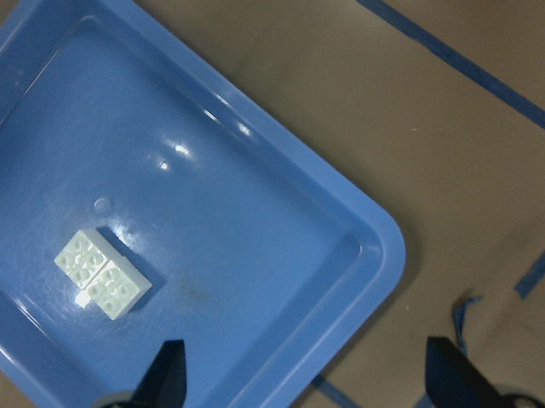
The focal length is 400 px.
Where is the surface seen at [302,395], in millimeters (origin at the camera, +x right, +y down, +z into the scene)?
(23, 159, 327)

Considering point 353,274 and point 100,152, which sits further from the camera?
point 100,152

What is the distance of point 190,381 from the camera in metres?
0.34

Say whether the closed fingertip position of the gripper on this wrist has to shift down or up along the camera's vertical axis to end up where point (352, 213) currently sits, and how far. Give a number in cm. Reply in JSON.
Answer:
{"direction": "up", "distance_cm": 5.1}

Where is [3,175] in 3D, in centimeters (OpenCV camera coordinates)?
(-23.6, -2.5, 34.4)

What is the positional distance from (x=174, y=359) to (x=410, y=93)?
248 mm

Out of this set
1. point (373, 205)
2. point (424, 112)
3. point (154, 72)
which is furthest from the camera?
point (154, 72)

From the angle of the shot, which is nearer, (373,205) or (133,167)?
(373,205)

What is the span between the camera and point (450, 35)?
0.935 feet

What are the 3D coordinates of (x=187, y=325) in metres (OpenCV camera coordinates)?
(-0.072, 0.102, 0.331)

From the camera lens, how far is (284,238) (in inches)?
12.33

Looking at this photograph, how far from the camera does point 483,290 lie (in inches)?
11.73

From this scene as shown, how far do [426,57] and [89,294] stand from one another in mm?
318

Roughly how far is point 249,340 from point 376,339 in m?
0.10

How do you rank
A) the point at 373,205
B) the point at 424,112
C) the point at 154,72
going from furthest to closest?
the point at 154,72 > the point at 424,112 > the point at 373,205

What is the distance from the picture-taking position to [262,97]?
1.009 ft

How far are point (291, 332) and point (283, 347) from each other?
0.041 ft

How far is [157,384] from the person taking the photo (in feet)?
0.38

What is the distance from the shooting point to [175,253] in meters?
0.33

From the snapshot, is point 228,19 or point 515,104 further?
point 228,19

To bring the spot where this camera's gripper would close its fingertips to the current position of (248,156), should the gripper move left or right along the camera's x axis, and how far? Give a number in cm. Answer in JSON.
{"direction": "left", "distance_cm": 3.2}

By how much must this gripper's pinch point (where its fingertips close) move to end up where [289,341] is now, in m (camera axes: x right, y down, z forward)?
(0.000, 0.047, 0.141)

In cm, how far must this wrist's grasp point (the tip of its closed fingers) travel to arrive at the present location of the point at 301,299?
15.2

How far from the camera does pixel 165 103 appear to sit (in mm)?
317

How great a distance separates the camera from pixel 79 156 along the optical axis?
33.2 cm

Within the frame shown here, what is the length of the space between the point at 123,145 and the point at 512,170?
30.1cm

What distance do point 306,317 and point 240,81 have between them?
0.19 meters
